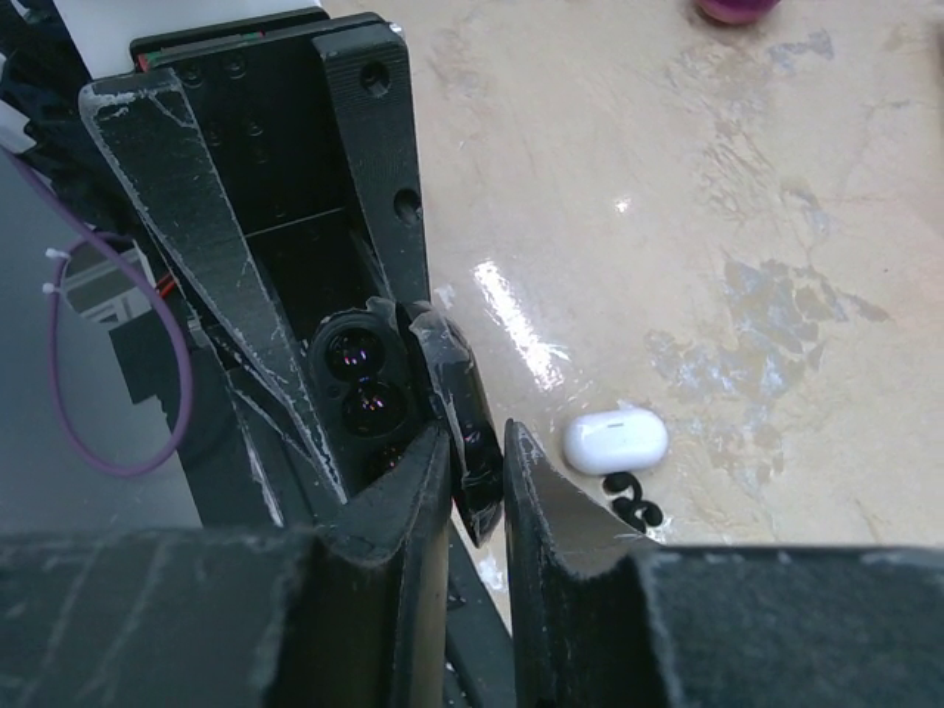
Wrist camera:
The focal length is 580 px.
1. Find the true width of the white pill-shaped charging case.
0.038 m.
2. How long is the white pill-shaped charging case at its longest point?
0.067 m.
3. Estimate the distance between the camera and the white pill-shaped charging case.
0.369 m.
